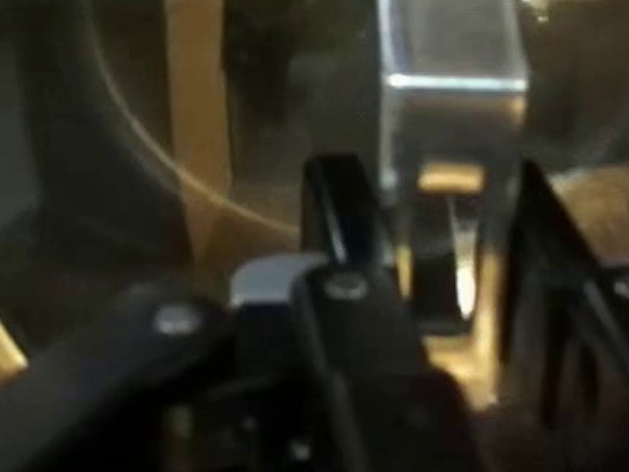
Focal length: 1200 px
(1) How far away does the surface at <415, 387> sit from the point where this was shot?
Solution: 4.1 in.
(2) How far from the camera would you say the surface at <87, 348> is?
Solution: 4.6 in.
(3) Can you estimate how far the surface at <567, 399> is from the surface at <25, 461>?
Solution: 2.6 in.
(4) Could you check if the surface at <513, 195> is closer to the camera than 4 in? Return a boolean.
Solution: False
